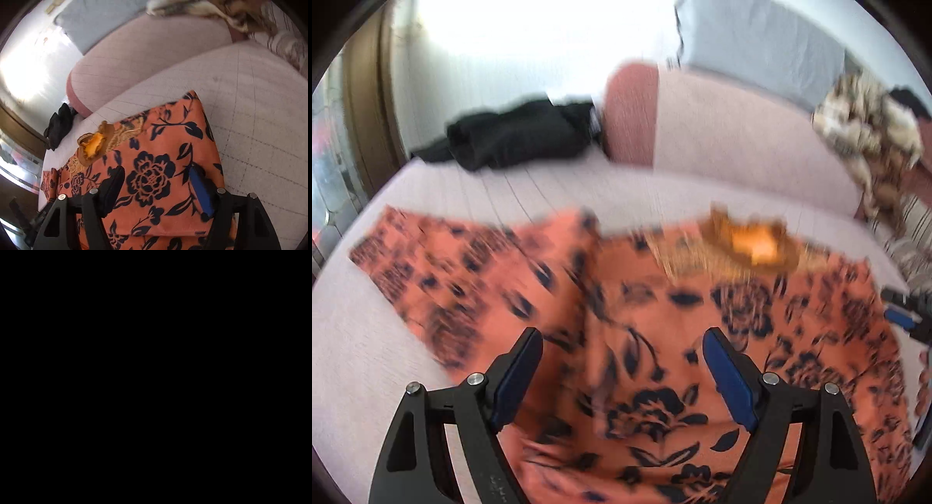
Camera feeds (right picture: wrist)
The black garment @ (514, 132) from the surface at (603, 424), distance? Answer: ~40.8 cm
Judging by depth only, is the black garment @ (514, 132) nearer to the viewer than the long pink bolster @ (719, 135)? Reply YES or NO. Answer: YES
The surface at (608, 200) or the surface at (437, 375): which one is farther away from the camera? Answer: the surface at (608, 200)
